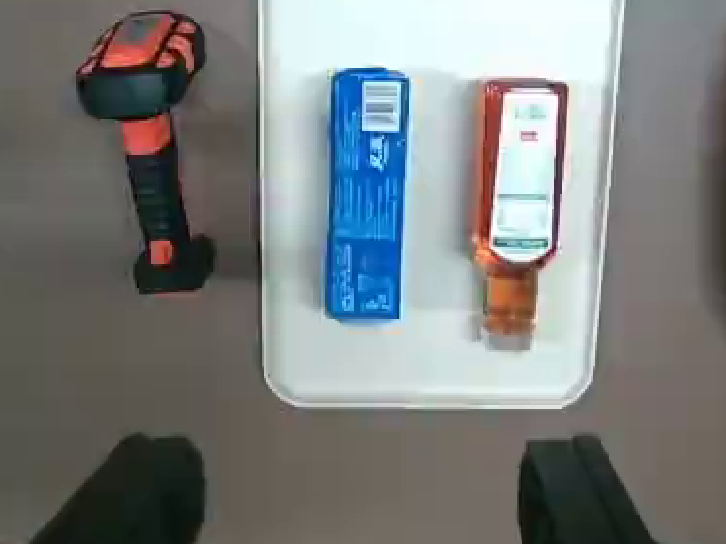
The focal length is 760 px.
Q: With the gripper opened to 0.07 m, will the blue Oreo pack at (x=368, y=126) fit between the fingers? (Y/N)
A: Y
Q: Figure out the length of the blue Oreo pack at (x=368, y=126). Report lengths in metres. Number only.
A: 0.176
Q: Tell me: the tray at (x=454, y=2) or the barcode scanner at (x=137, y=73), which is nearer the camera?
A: barcode scanner
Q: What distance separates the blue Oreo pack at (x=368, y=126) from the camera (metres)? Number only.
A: 0.514
